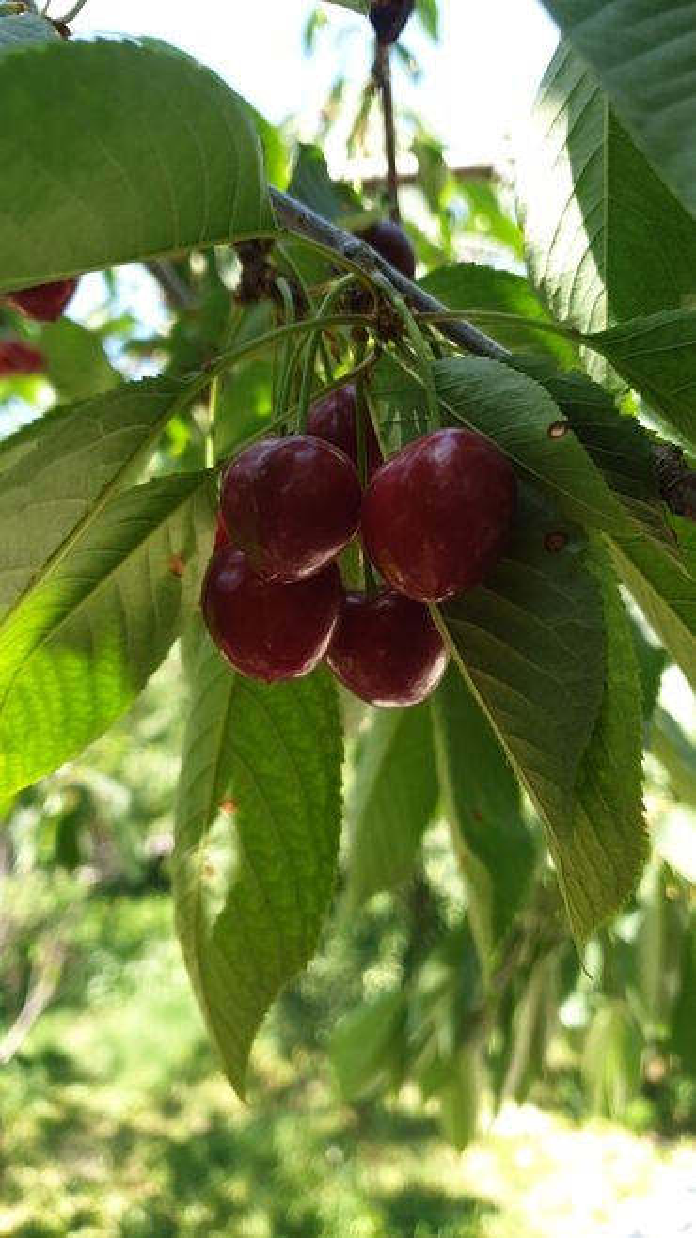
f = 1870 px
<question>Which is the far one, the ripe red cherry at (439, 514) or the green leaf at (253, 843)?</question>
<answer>The green leaf</answer>
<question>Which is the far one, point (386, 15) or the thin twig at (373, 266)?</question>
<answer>Point (386, 15)</answer>
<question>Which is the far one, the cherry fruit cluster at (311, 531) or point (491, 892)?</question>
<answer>Point (491, 892)</answer>
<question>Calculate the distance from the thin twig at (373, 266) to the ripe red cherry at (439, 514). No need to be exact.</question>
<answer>6 cm</answer>
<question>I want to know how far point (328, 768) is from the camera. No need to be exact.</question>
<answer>31 cm</answer>
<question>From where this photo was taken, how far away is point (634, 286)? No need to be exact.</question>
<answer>30 cm</answer>
